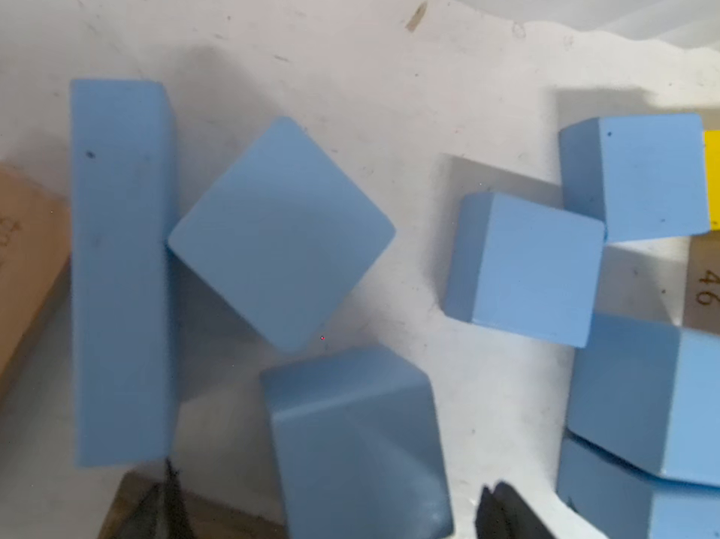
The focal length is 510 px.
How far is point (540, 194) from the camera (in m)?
0.133
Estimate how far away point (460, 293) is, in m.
0.119
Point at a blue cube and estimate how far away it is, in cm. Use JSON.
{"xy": [353, 406], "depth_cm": 9.2}
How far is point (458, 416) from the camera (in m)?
0.127
